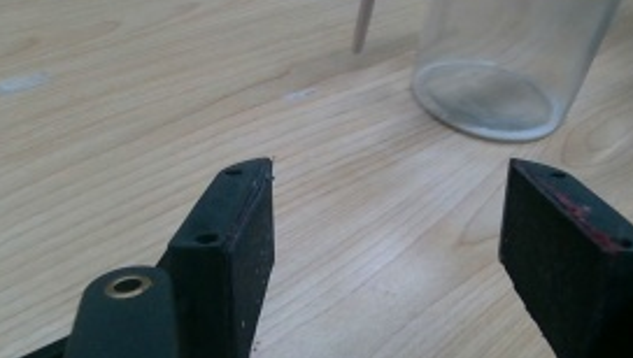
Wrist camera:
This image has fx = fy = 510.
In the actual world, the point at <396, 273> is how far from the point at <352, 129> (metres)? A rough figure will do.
roughly 0.08 metres
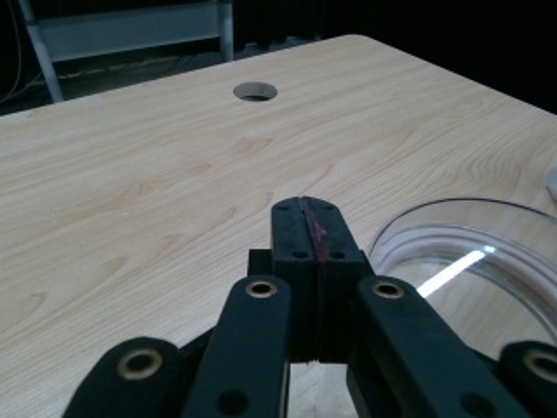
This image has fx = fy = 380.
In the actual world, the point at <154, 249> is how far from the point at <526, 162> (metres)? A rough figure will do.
roughly 0.33 metres
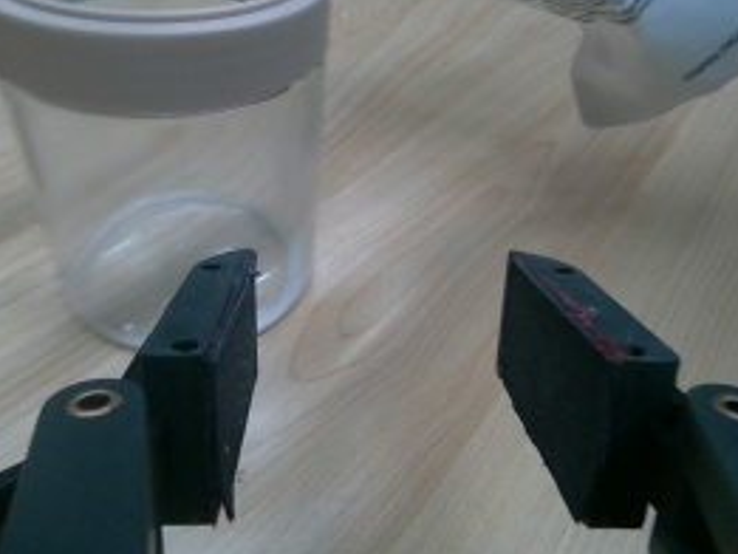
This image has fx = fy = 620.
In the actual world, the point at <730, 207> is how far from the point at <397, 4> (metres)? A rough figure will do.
roughly 0.24 metres
